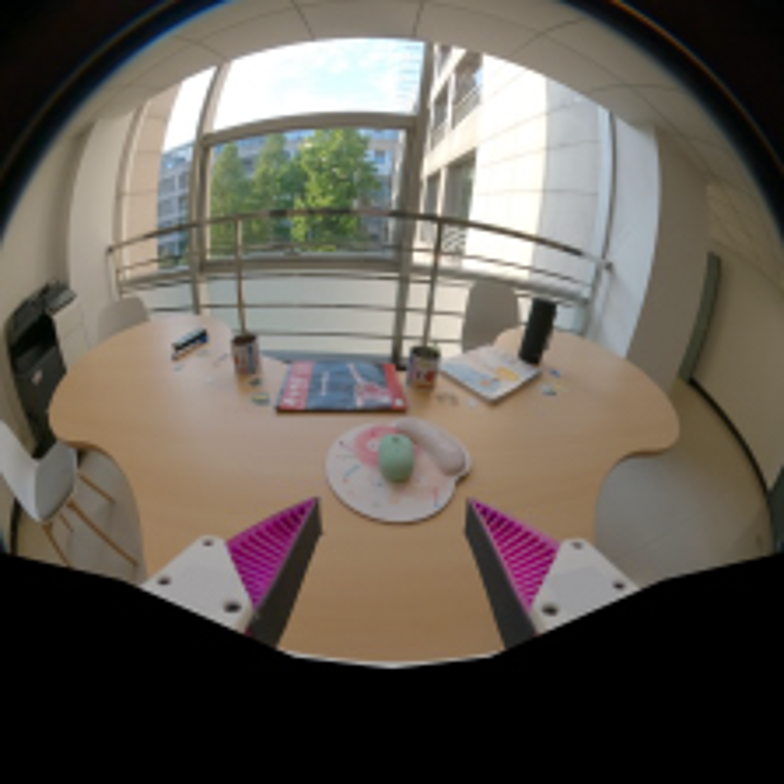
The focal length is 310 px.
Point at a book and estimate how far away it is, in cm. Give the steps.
Position in the image: (306, 386)
Edge pixels: (281, 386), (400, 386)
Size in pixels = 400 - 281 = 119 px
Actual size ≈ 27.8 cm
Distance from the camera = focal length × actual size / size in pixels = 310 × 27.8 / 119 = 72.4 cm
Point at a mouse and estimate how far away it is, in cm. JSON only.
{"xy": [397, 449], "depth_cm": 49.0}
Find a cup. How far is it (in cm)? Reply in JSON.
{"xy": [243, 348], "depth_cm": 67.3}
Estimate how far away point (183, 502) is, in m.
0.384
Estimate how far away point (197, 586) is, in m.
0.064
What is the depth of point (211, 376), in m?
0.692
